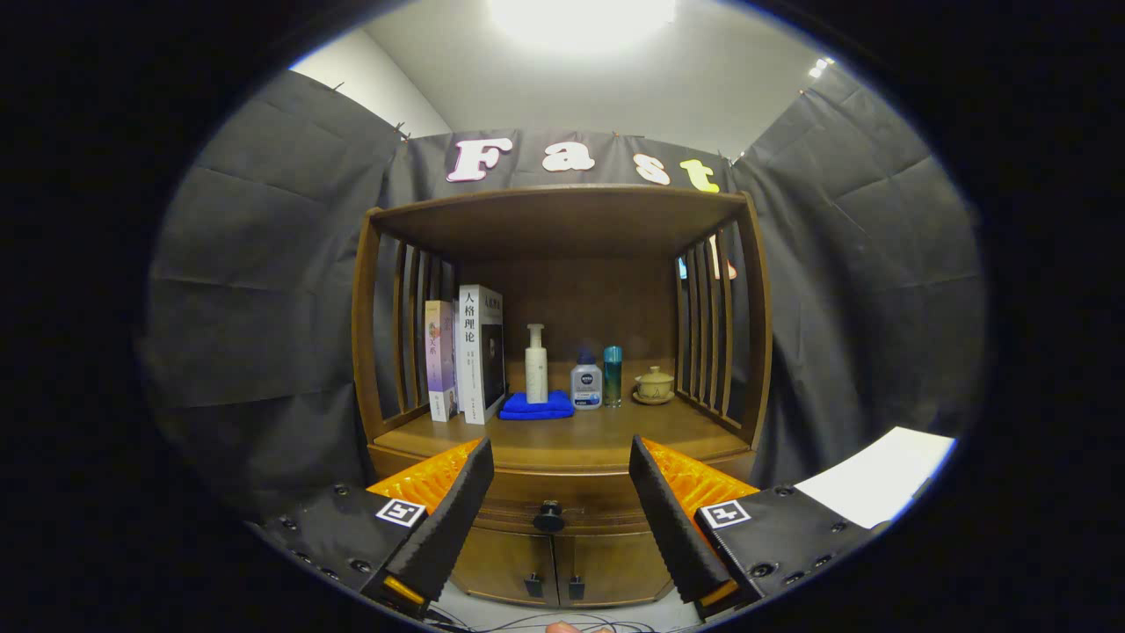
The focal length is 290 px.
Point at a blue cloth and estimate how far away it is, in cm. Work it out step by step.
Location: (552, 410)
Endpoints: (503, 407), (572, 403)
Size in pixels = sqrt((572 - 503)**2 + (407 - 403)**2) = 69 px
Actual size ~ 12.4 cm
Distance = focal length * actual size / size in pixels = 290 * 12.4 / 69 = 52.1 cm
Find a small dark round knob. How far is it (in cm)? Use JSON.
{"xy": [548, 521], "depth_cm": 26.7}
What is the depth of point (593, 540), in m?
0.269
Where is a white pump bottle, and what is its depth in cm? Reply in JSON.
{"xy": [537, 352], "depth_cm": 55.9}
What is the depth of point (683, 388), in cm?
60.9
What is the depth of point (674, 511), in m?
0.072
